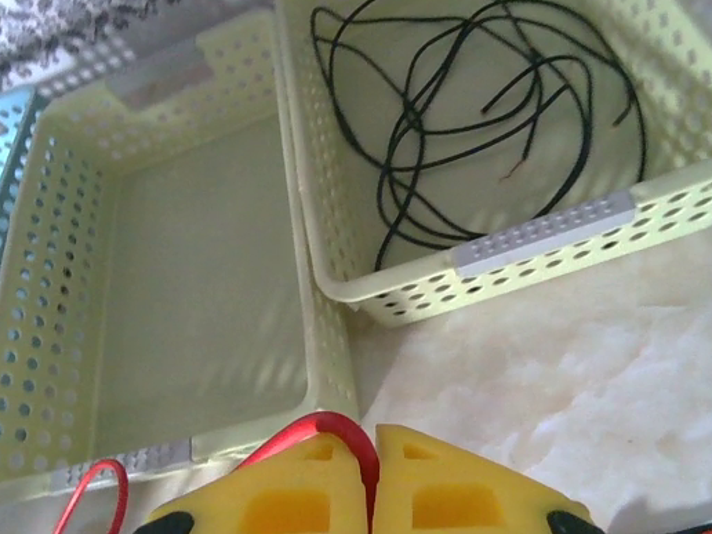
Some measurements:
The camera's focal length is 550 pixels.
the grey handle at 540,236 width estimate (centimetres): 1.4
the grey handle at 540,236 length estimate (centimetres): 7.7
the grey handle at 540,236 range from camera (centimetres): 23.4
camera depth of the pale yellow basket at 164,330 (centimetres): 38.3
